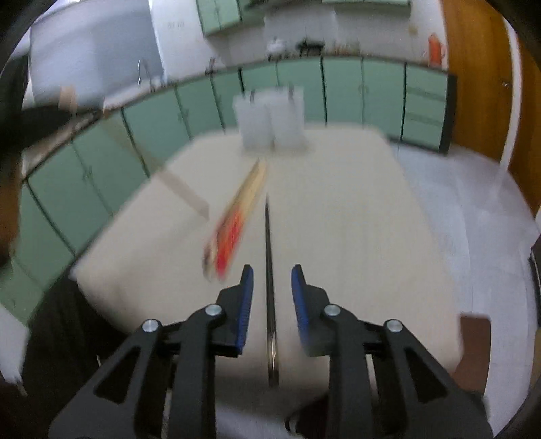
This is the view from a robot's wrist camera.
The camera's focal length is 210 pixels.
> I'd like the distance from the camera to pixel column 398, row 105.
129.2cm.
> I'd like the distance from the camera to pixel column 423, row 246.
20.5cm.
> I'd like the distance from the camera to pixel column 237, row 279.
21.9cm.
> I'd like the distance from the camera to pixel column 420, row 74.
98.7cm.
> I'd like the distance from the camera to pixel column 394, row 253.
20.9cm.
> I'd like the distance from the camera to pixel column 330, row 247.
23.2cm.
